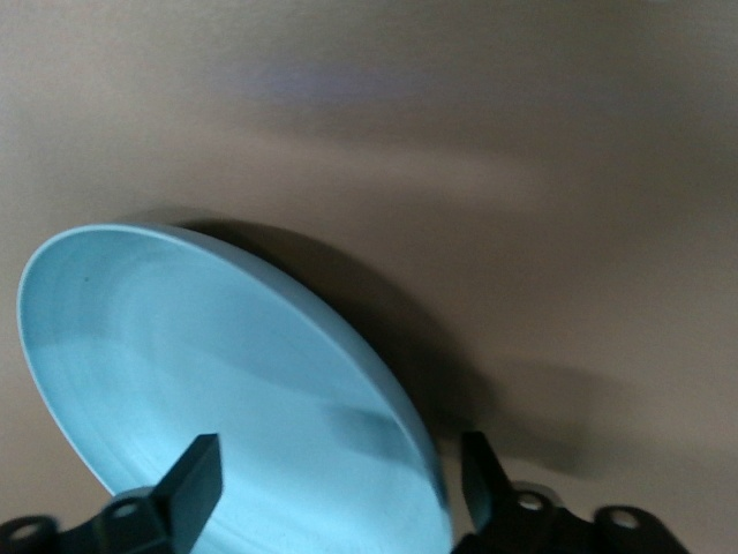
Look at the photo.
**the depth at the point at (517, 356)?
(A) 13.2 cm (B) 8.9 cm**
(A) 13.2 cm

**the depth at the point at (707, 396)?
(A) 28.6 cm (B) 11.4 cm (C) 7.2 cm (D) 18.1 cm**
(B) 11.4 cm

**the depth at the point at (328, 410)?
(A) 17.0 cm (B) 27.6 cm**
(A) 17.0 cm

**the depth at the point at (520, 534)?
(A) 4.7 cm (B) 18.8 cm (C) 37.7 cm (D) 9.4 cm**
(D) 9.4 cm

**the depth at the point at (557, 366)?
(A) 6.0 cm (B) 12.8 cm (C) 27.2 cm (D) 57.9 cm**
(B) 12.8 cm

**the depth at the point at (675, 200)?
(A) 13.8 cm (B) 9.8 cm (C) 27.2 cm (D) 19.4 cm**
(B) 9.8 cm

